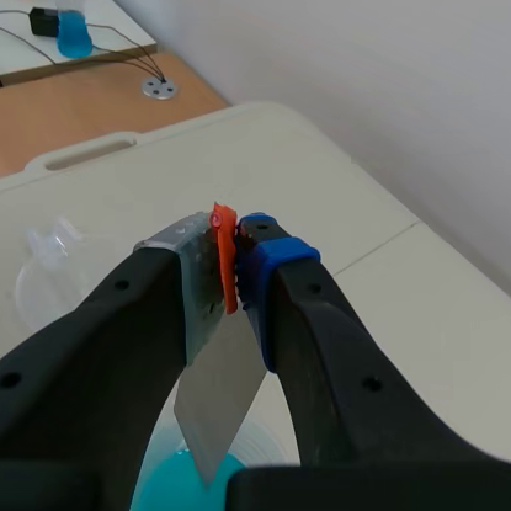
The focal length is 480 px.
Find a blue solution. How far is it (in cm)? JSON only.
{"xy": [73, 38], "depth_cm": 98.4}
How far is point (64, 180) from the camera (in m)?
0.496
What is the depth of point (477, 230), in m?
0.682
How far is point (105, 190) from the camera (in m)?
0.499
